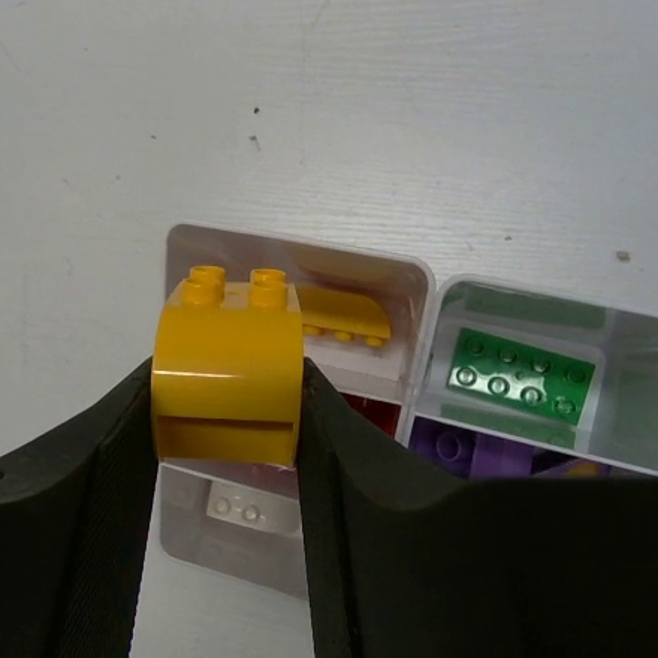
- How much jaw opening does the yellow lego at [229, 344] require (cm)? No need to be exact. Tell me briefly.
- The true width of the yellow lego at [229, 344] is 3 cm.
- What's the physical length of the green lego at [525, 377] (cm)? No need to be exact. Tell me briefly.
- The actual length of the green lego at [525, 377] is close to 6 cm.
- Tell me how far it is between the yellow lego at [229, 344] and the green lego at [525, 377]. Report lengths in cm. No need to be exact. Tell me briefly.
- Straight-line distance, the yellow lego at [229, 344] to the green lego at [525, 377]: 21 cm.
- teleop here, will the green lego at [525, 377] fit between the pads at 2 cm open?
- no
